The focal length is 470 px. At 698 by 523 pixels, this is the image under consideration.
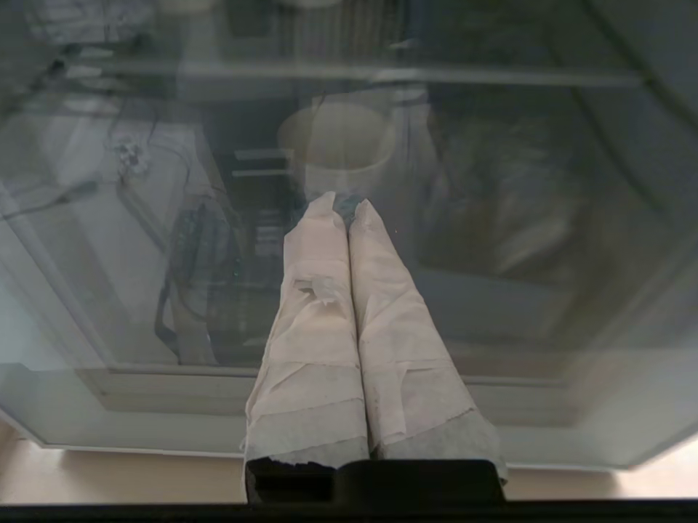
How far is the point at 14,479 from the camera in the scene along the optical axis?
11.43 inches

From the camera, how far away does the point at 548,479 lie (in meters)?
0.315

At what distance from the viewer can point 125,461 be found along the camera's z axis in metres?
0.302

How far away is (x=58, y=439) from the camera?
0.283 m

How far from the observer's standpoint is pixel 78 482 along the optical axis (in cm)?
29.2

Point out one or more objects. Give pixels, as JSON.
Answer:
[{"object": "door glass", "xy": [527, 217]}]

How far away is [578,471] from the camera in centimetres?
31.7
